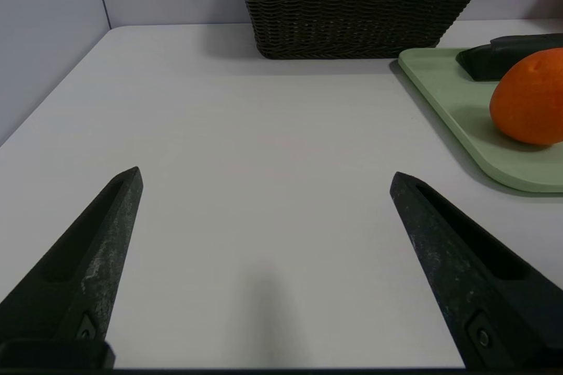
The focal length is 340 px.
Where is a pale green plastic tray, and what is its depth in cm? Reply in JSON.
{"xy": [533, 168], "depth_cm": 26.4}
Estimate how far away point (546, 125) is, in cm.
26.1
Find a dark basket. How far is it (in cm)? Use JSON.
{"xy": [306, 29], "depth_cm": 40.8}
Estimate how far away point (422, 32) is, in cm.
41.2
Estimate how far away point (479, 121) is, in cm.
31.7
